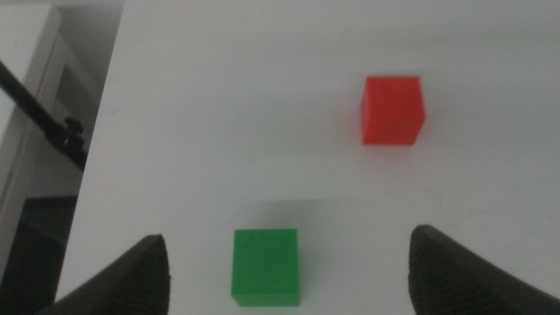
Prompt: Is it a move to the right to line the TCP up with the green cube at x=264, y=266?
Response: nope

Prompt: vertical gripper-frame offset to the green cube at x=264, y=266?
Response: You need 4.5 inches down.

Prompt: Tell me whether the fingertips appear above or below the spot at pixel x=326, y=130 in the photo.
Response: The fingertips appear below the spot at pixel x=326, y=130 in the photo.

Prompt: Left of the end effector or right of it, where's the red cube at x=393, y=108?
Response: right

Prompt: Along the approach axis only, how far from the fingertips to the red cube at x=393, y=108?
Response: Roughly 9.9 inches.

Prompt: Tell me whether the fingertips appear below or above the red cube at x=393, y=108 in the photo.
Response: In the photo, the fingertips are below the red cube at x=393, y=108.

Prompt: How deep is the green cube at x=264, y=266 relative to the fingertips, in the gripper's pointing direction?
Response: Around 5.7 inches forward.

